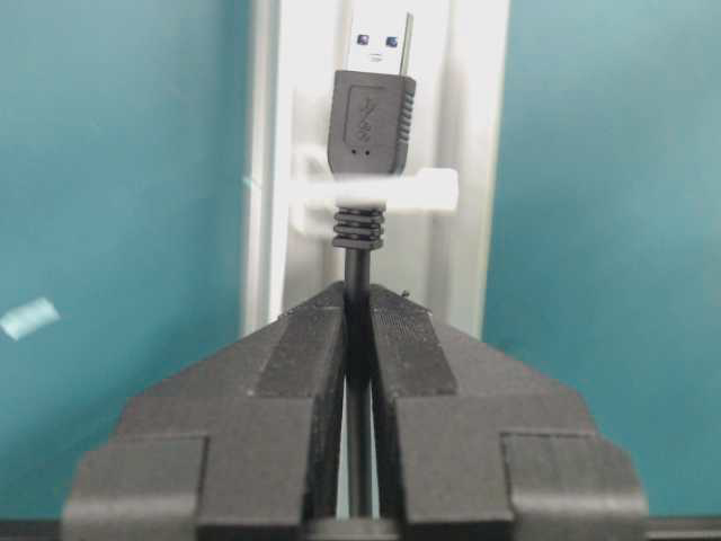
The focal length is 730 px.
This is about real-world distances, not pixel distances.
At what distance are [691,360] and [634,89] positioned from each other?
0.333 ft

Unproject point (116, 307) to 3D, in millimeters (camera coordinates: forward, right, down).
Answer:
(185, -61, 7)

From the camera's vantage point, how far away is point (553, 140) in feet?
0.751

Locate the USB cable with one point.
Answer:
(356, 271)

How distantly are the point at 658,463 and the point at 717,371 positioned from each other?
4.1cm

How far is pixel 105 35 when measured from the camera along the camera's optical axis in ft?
0.570

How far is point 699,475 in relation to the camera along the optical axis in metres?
0.281

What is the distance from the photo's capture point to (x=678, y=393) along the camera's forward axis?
0.269 meters

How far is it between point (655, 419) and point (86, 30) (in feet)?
0.738

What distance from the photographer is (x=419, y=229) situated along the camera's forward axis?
0.187m

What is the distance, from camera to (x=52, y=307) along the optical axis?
0.179 m

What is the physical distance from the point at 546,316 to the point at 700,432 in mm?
90

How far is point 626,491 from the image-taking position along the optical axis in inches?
2.73

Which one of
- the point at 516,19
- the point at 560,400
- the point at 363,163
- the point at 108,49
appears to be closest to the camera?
the point at 560,400

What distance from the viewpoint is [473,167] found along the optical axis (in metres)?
0.190

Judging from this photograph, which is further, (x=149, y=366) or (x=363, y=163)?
(x=149, y=366)

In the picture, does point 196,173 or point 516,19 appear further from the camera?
point 516,19

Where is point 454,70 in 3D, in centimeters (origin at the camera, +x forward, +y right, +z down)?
(18.7, 2.5, -5.4)
